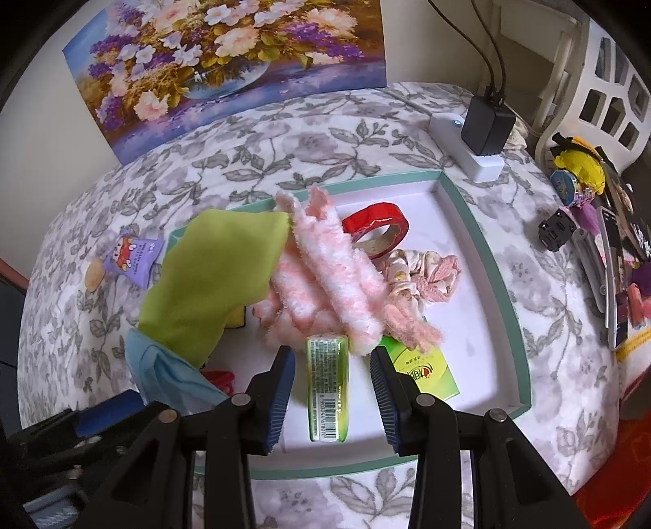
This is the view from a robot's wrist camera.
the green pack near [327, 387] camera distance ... 0.130 meters.
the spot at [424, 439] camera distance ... 0.063 meters.
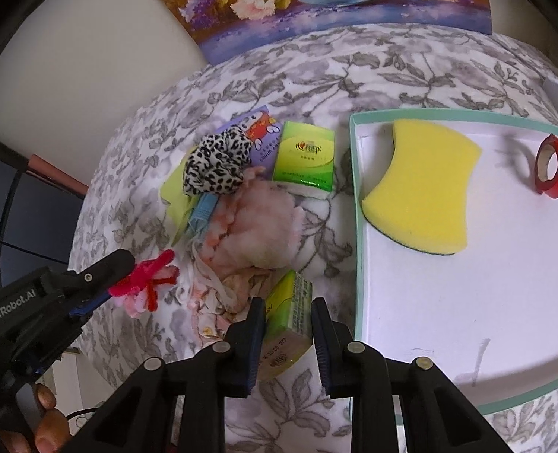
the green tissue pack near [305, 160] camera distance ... 0.176 meters.
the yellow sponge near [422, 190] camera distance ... 0.127 meters.
